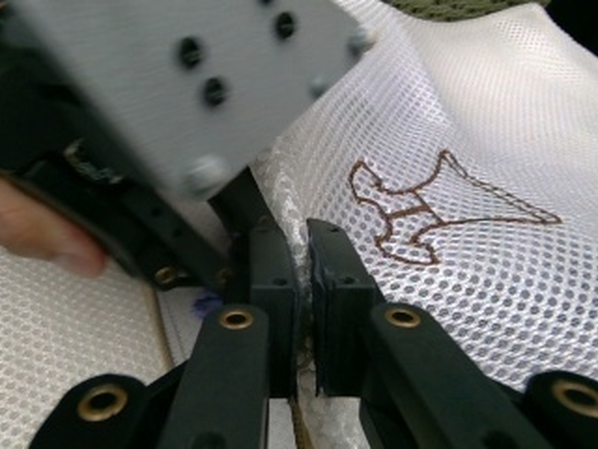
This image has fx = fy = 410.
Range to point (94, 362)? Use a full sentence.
The picture puts point (94, 362) at a depth of 15.0 cm.
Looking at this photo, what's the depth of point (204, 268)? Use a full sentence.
Looking through the camera, point (204, 268) is about 13.3 cm away.
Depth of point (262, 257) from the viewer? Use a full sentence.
Along the camera's viewing axis, point (262, 257) is 10.8 cm out.
